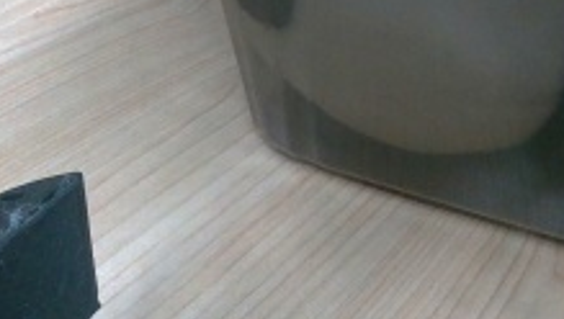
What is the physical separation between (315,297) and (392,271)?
0.024m

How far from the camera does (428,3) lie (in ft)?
0.419

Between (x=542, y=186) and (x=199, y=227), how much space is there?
0.101 m

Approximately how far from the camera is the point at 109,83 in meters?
0.219

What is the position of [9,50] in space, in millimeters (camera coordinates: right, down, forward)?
(-110, -44, 234)

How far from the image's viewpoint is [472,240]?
0.549 feet

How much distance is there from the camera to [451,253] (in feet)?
0.541

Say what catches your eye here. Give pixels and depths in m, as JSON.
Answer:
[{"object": "translucent box wall", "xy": [439, 34], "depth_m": 0.132}]

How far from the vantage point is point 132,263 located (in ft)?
0.552

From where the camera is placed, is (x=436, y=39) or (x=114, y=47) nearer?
(x=436, y=39)

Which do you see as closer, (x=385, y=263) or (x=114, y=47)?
(x=385, y=263)

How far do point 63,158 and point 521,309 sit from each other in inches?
6.09

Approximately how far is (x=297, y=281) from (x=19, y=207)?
9.8cm

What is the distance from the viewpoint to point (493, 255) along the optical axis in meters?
0.164

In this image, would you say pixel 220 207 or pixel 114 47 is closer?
pixel 220 207

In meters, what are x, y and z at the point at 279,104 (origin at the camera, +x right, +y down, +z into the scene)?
(-0.001, -0.017, 0.172)

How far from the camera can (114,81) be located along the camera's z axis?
0.220m

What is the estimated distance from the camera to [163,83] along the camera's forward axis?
21.8 centimetres
